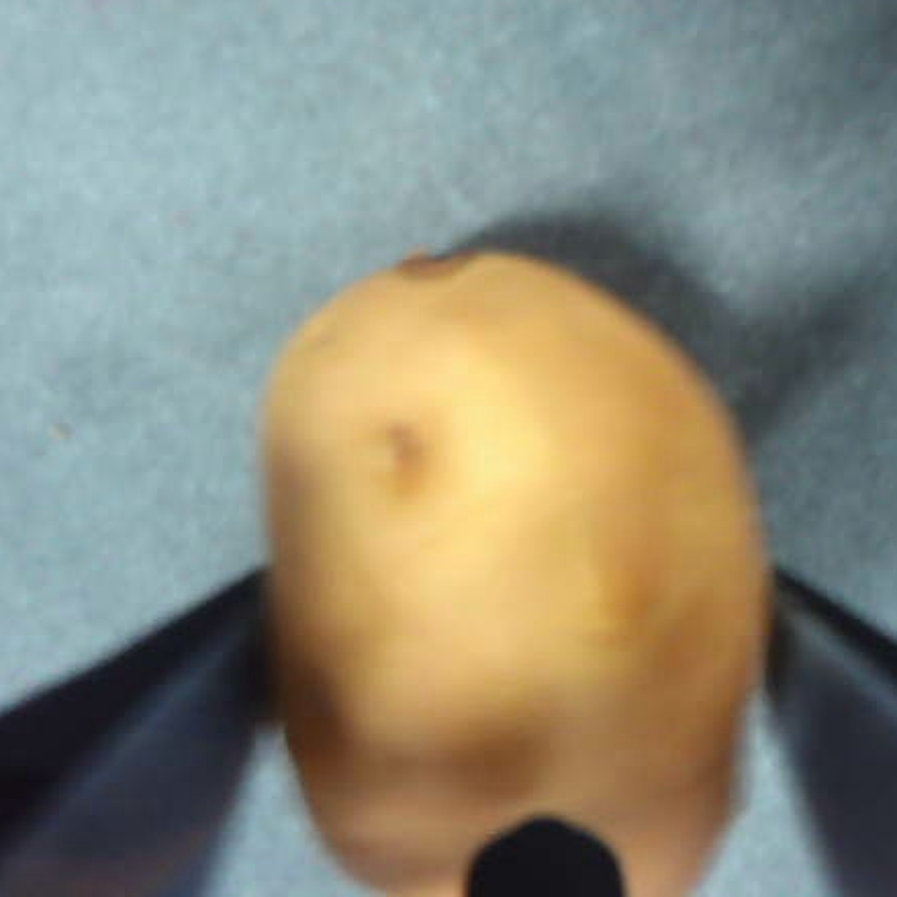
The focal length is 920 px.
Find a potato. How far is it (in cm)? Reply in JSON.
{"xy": [520, 579], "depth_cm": 9.3}
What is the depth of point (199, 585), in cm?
15.2
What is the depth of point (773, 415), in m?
0.144
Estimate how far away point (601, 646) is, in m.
0.094
